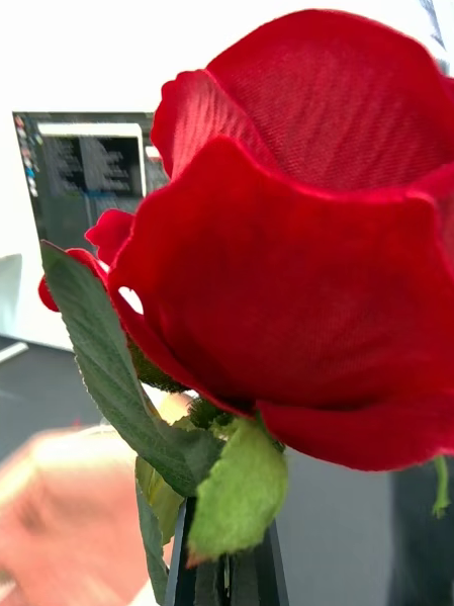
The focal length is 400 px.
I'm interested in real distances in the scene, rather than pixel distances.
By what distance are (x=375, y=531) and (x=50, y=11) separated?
2510mm

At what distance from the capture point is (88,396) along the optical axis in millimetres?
2165

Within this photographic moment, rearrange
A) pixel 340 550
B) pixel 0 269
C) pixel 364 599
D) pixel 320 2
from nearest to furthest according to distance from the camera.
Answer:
1. pixel 364 599
2. pixel 340 550
3. pixel 320 2
4. pixel 0 269

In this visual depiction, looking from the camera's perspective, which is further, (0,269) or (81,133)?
(0,269)

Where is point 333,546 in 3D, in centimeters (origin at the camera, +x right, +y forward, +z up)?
(35.4, 130.7, -81.5)

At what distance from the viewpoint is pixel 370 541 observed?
4.343 ft

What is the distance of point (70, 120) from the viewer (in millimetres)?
1517

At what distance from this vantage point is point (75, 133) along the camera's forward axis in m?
1.540

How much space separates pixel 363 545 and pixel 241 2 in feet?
6.576

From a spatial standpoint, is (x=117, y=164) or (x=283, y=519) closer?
(x=283, y=519)

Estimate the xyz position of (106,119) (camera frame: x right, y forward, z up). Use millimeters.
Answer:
(-458, 1508, 697)

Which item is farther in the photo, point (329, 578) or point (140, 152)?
point (140, 152)

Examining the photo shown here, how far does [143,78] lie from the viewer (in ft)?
5.757

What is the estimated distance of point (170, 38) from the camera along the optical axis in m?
1.651

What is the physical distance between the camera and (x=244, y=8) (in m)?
1.523

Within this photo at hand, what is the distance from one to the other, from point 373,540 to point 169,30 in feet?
6.845

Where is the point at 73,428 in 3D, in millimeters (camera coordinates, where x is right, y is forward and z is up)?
(-751, 1905, -613)

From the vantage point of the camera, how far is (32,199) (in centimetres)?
169.6

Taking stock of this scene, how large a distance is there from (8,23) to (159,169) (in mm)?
1126

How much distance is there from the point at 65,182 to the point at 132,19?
2.439 ft

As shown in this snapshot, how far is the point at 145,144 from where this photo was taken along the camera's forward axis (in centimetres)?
155.0

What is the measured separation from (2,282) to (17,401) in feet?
3.035

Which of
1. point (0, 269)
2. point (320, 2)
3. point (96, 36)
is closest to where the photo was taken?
point (320, 2)
